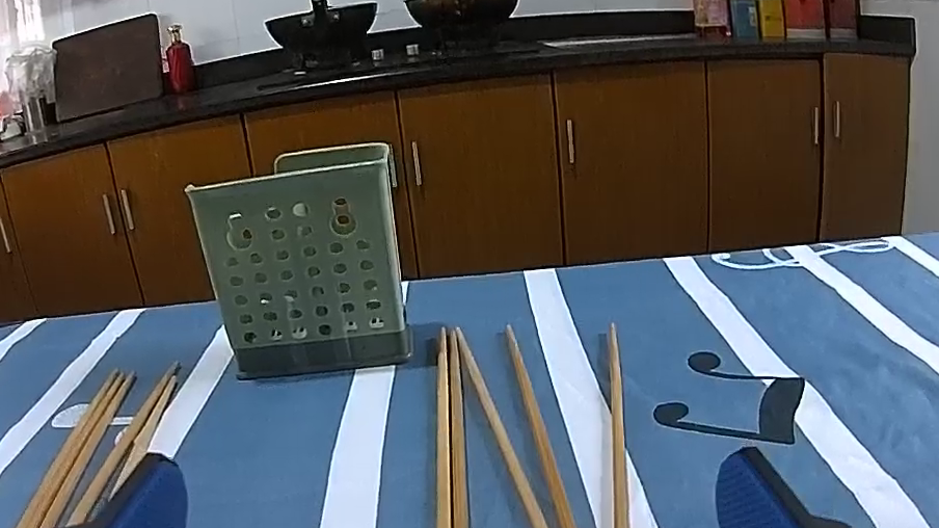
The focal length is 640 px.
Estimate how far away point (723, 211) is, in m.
1.626
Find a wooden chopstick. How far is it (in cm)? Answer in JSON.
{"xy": [535, 418], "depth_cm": 35.6}
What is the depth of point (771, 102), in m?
1.520
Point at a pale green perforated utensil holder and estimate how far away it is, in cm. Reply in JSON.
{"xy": [298, 244], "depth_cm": 40.0}
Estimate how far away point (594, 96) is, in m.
1.494
